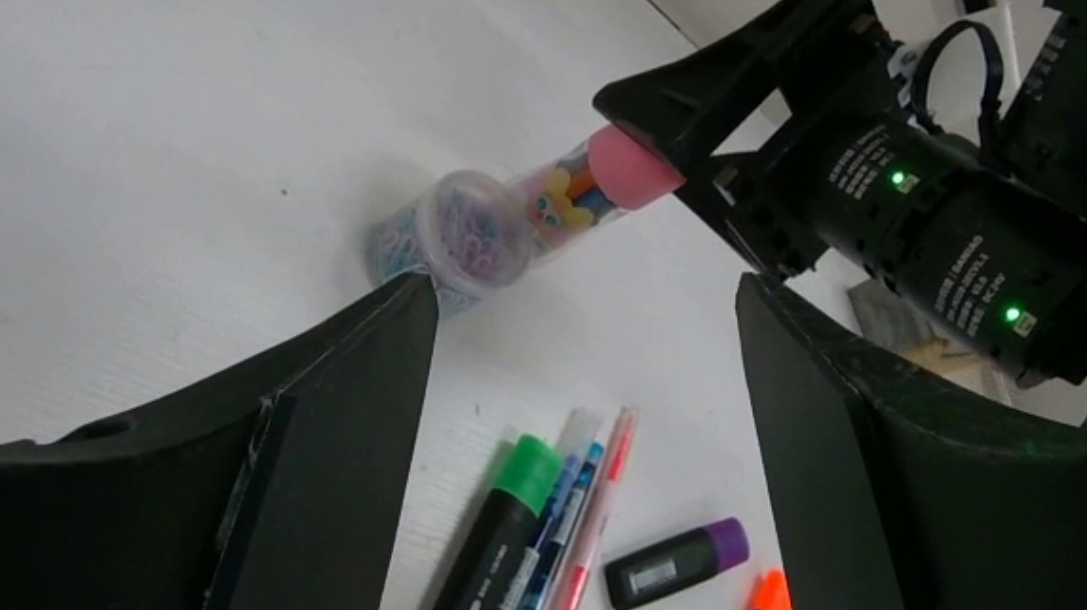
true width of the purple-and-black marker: 2.6 cm
